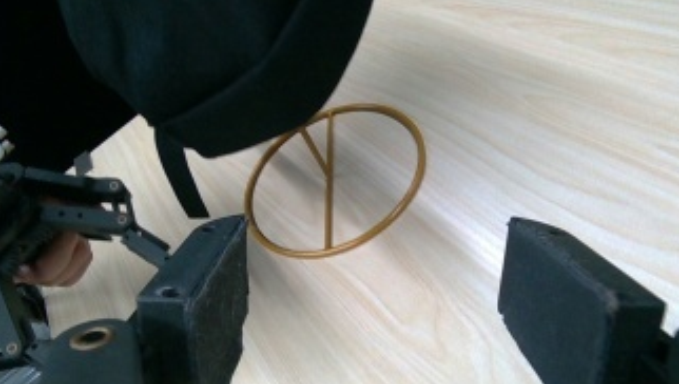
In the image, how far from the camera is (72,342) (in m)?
0.062

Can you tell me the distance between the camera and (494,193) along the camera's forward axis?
0.315m

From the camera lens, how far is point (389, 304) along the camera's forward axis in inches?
11.50

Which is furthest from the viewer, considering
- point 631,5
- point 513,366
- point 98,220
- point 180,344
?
point 631,5

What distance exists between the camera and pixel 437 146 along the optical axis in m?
0.361

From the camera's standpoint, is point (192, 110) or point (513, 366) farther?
point (513, 366)

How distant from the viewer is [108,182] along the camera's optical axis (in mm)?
274

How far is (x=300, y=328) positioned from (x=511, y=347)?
13.4 centimetres

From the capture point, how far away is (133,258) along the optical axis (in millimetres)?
416

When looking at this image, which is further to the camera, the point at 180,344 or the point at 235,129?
the point at 235,129

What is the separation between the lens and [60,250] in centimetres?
30.1

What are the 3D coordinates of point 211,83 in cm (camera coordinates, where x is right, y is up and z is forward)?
(-5.3, 4.5, 19.1)

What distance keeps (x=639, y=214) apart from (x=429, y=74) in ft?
0.696

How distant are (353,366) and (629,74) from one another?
0.924 ft

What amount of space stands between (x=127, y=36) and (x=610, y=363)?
0.209 m

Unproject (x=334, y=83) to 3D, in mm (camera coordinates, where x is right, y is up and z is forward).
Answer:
(-2, 46, 199)

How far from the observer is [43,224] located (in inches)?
10.42

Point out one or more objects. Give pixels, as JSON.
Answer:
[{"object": "gold ring", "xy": [336, 180]}]
